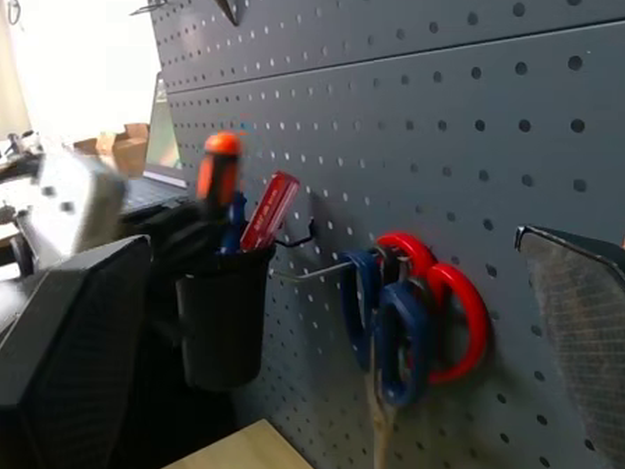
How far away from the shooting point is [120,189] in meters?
0.260

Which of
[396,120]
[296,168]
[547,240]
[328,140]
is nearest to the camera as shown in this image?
[547,240]

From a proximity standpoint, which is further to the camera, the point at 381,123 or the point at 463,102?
the point at 381,123

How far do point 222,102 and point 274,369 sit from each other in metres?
0.274

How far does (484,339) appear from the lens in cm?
28.3

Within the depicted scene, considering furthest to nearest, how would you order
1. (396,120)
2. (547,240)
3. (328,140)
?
(328,140), (396,120), (547,240)

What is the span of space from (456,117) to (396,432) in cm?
23.2

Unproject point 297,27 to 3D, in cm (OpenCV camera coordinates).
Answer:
(-0.9, -13.3, 34.4)

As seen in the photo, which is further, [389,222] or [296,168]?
[296,168]

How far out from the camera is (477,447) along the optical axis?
0.320m

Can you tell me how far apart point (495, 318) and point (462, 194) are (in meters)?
0.064

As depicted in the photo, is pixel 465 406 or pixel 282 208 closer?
pixel 465 406

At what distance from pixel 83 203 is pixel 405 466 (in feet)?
0.943

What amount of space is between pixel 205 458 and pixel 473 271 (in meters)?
0.422

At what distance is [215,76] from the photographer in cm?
47.5

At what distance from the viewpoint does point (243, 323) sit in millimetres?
389

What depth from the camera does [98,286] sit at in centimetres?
7.9

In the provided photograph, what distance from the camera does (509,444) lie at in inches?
11.73

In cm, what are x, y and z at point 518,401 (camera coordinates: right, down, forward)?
(10.2, 8.2, 28.2)

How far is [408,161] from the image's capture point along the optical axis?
11.63 inches

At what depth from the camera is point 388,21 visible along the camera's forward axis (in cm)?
27.5

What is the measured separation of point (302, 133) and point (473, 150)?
15.3 cm

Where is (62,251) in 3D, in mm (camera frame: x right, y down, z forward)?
(-121, 9, 259)
